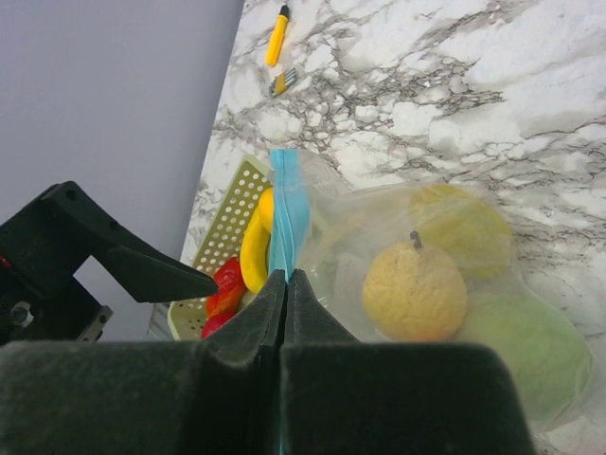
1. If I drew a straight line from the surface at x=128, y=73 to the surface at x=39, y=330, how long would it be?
58.7 cm
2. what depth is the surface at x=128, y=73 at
67.3 cm
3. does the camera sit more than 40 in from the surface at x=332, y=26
no
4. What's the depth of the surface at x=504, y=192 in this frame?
34.2 cm
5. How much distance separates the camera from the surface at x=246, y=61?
69.5 cm
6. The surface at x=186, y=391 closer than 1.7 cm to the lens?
no
